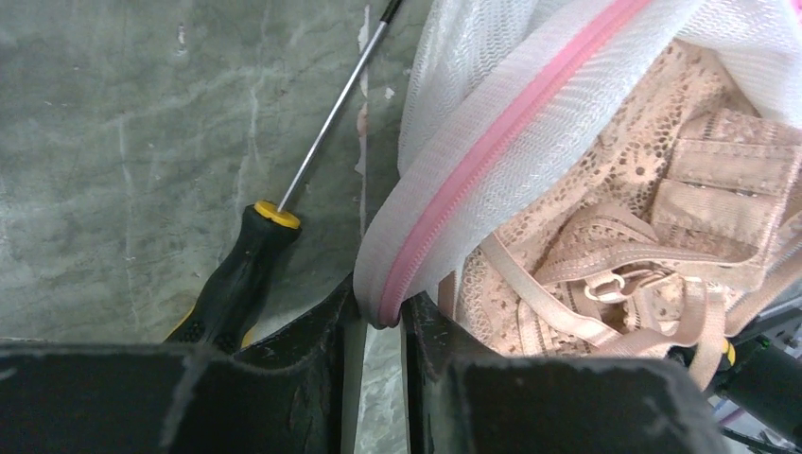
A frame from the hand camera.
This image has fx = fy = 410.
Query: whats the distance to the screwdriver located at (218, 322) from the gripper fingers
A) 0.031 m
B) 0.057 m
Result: B)
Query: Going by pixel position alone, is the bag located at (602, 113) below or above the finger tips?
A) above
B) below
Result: A)
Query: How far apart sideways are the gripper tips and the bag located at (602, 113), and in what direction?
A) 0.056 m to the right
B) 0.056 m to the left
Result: A)
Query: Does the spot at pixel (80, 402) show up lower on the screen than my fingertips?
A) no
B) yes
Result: B)
